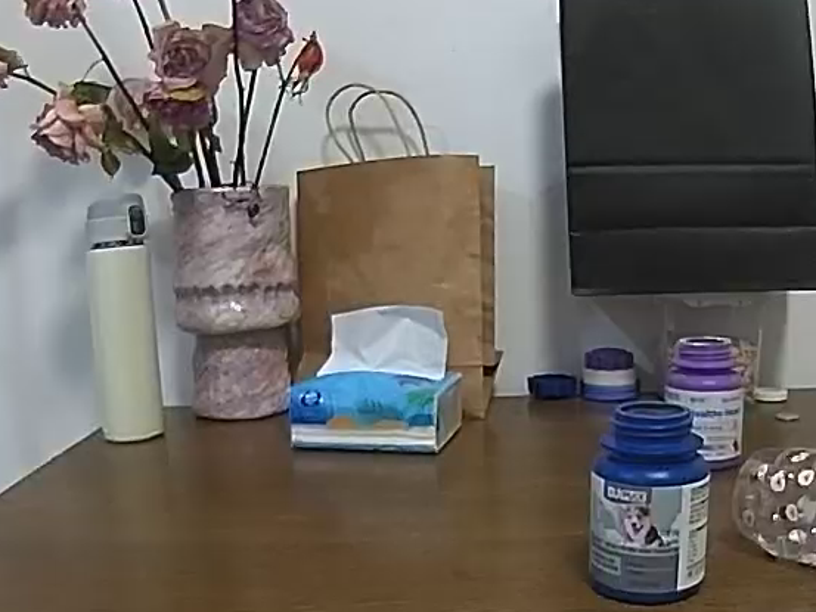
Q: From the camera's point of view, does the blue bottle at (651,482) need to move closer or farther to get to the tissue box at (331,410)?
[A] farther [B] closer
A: [A]
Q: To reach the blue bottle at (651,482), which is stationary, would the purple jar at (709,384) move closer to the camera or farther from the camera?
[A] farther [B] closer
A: [B]
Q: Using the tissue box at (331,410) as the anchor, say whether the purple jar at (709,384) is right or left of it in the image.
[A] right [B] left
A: [A]
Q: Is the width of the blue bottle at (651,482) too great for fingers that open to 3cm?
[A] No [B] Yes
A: [B]
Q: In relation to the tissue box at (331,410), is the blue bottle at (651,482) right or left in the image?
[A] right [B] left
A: [A]
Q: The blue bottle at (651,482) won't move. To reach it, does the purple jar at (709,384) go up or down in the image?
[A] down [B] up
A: [A]
